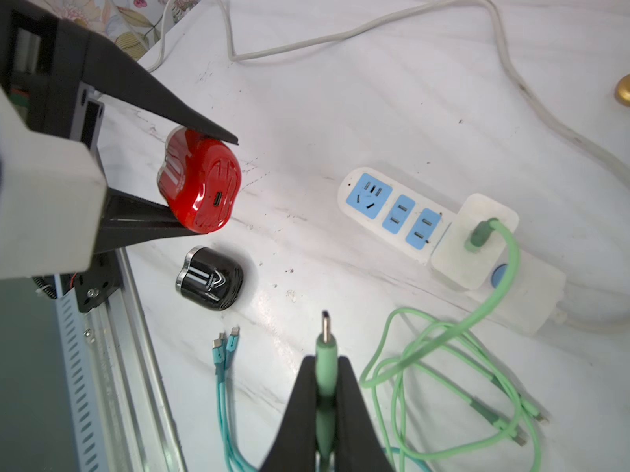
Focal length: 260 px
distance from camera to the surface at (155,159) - 409 mm.
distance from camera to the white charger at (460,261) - 161 mm.
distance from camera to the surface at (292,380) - 263 mm.
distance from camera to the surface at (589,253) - 204 mm.
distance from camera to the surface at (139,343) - 339 mm.
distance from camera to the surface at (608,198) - 207 mm.
